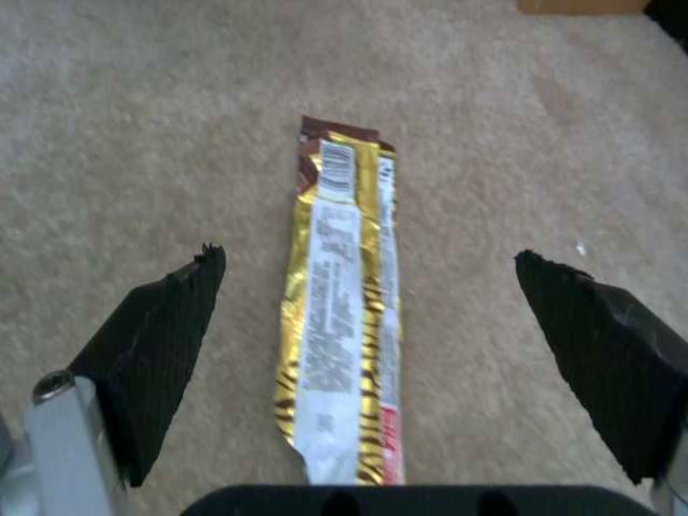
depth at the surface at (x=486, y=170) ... 12 inches
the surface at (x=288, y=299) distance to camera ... 8 inches
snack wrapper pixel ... (x=344, y=316)
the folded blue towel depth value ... not in the image
